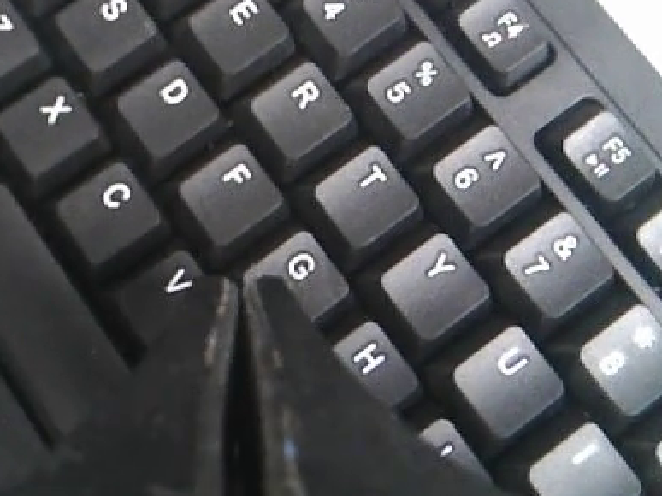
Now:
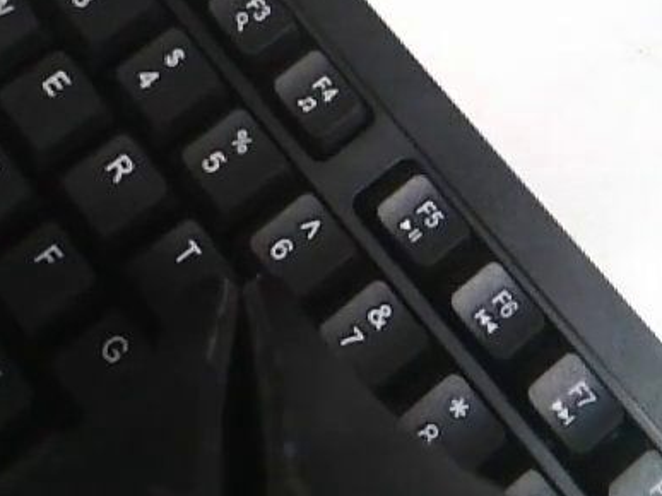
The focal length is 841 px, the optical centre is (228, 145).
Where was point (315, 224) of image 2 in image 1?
[500, 156]
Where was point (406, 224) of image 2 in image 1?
[592, 160]
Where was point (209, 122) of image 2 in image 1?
[393, 53]
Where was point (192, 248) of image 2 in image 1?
[376, 174]
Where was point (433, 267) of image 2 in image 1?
[618, 202]
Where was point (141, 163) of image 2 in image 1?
[326, 91]
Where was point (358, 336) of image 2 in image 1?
[543, 265]
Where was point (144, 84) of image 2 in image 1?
[329, 15]
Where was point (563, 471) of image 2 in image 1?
out of view
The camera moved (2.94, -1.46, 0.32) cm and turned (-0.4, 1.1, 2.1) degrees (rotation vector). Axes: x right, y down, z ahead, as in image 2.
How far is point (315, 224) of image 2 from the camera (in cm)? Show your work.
In image 1: (500, 156)
Lens distortion: small
With the camera's turn undone = (500, 156) rotated by (0.4, -1.1, -2.1) degrees = (482, 140)
Disparity in x = 482 - 315 = 167 px
Pixels from centre = 482 - 228 = 254 px
Depth = (focal length * move right - pixels from centre * move ahead) / disparity = (841 * 2.94 - 254 * 0.32) / 167 = (2472.54 - 81.28) / 167 = 2391.26 / 167 = 14.3 cm
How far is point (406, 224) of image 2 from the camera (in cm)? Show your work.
In image 1: (592, 160)
Lens distortion: small
With the camera's turn undone = (592, 160) rotated by (0.4, -1.1, -2.1) degrees = (573, 141)
Disparity in x = 573 - 406 = 167 px
Pixels from centre = 573 - 228 = 345 px
Depth = (focal length * move right - pixels from centre * move ahead) / disparity = (841 * 2.94 - 345 * 0.32) / 167 = (2472.54 - 110.4) / 167 = 2362.14 / 167 = 14.1 cm
